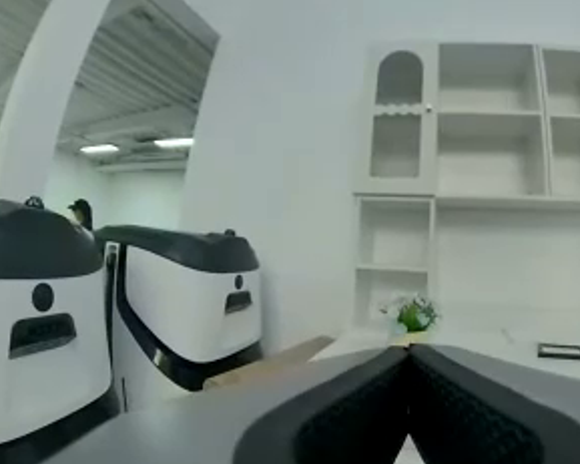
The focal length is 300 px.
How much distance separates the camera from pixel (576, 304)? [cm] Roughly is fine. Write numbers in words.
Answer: Eighty-three centimetres
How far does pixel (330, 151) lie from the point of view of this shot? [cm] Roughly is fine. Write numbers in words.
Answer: One hundred forty-one centimetres
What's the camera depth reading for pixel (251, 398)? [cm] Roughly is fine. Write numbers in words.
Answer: Eight centimetres
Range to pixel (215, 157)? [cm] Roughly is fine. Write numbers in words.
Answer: One hundred seventy-nine centimetres
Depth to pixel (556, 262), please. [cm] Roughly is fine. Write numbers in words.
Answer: Eighty-nine centimetres
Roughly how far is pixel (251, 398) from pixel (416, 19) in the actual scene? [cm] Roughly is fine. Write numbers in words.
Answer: One hundred seventy-four centimetres
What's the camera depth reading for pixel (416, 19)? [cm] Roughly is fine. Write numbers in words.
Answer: One hundred twenty-four centimetres
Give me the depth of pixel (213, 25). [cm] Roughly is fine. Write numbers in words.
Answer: One hundred eighty-six centimetres
